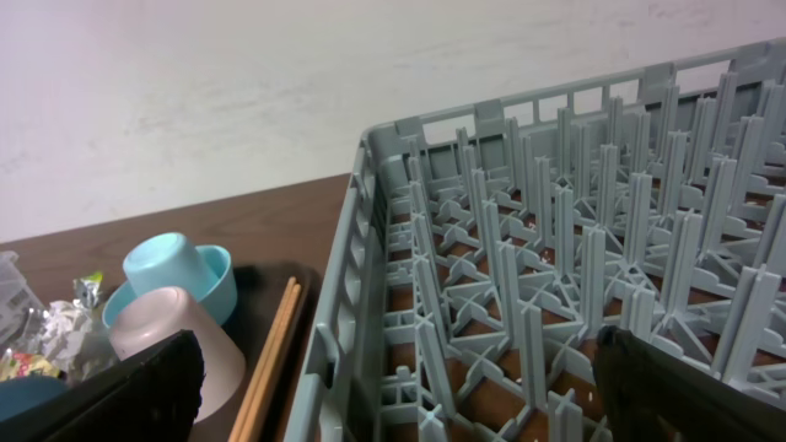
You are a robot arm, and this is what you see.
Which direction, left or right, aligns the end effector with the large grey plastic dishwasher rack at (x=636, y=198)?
Right.
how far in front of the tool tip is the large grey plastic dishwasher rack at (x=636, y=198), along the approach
Roughly 201 mm.
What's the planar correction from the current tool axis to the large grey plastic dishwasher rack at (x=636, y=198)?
Right 180 mm, down 36 mm.
